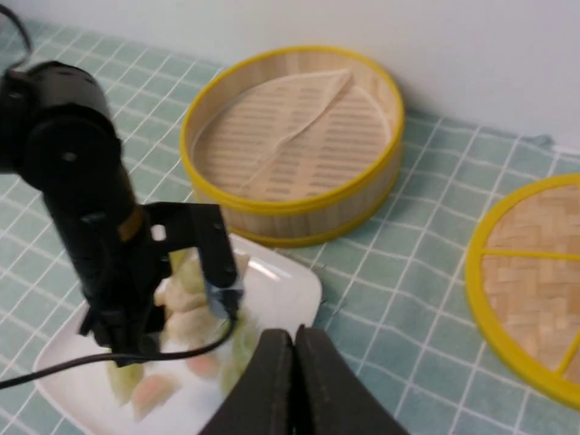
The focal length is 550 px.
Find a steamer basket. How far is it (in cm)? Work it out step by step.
Location: (290, 147)
Edge pixels: (180, 146), (401, 146)
Size in the image = 401 − 180 = 221 px
Actual size ≈ 25.2 cm
Distance = focal length × actual size / size in the image = 550 × 25.2 / 221 = 62.7 cm
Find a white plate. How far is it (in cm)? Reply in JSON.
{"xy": [283, 287], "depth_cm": 57.7}
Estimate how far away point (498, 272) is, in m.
0.538
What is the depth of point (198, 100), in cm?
68.0
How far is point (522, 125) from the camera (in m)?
0.648
